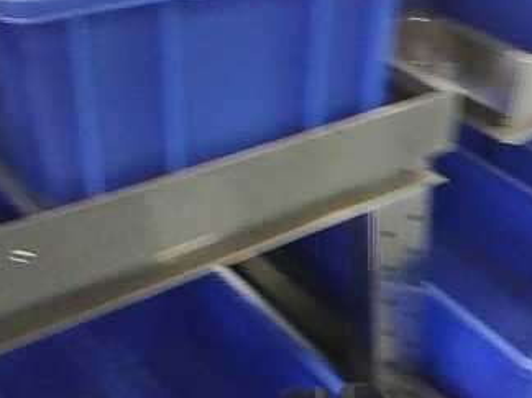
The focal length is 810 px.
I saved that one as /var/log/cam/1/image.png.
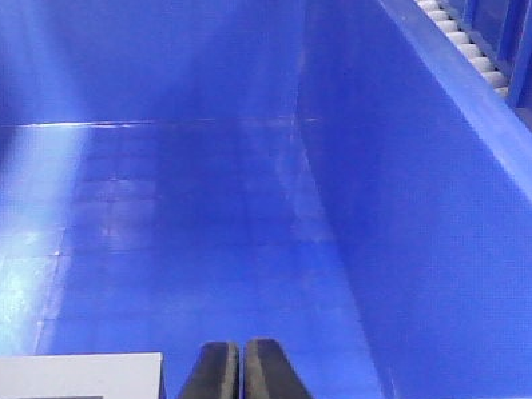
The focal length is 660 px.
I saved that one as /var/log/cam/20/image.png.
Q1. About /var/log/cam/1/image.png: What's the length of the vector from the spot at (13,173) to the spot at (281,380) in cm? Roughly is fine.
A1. Approximately 55 cm

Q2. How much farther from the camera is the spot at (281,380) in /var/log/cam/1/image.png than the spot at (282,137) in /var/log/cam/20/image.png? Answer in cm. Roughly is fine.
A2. 54 cm

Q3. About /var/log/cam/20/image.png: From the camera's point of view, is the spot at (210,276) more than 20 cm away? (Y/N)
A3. Y

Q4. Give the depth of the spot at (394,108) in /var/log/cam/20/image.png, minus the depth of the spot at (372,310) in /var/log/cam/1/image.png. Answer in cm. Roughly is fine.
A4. -65 cm

